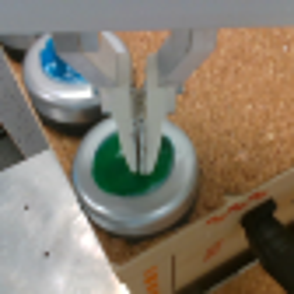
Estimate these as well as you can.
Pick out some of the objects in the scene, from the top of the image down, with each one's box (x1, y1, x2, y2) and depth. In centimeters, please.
- silver round push light: [24, 35, 102, 126], 21.2 cm
- silver round push light: [74, 119, 200, 238], 18.0 cm
- metal plate: [0, 150, 130, 294], 64.7 cm
- black plastic part: [242, 200, 294, 294], 26.4 cm

